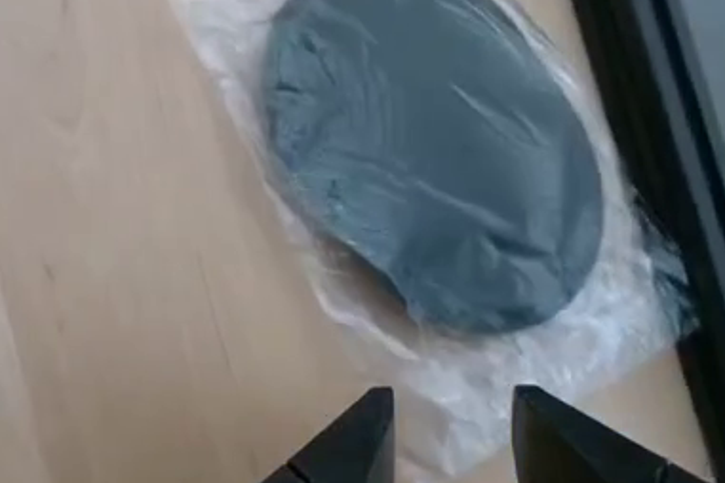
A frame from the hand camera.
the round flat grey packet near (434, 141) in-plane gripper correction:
Left by 0 millimeters, then up by 41 millimeters.
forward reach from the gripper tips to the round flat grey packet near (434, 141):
52 millimeters.
